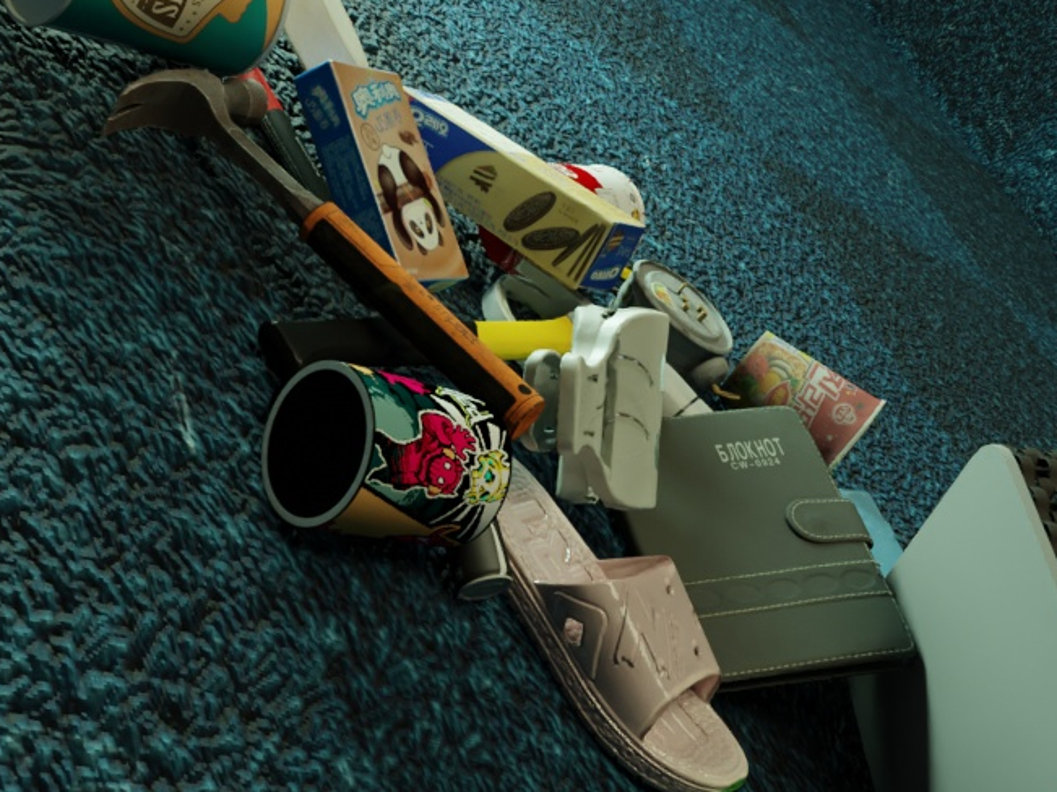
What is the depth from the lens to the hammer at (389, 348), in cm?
93.1
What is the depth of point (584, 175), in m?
1.10
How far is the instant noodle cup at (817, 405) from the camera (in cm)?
121.9
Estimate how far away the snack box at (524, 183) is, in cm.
106.5
